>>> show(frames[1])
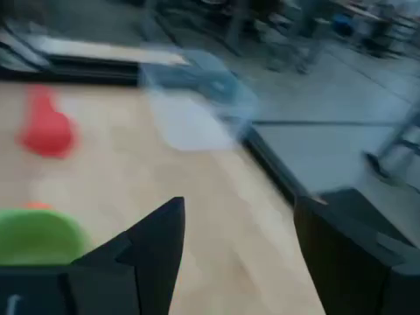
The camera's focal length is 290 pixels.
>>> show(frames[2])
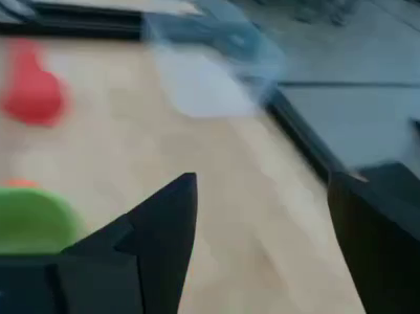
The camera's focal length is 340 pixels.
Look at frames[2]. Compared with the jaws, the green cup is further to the left in the image.
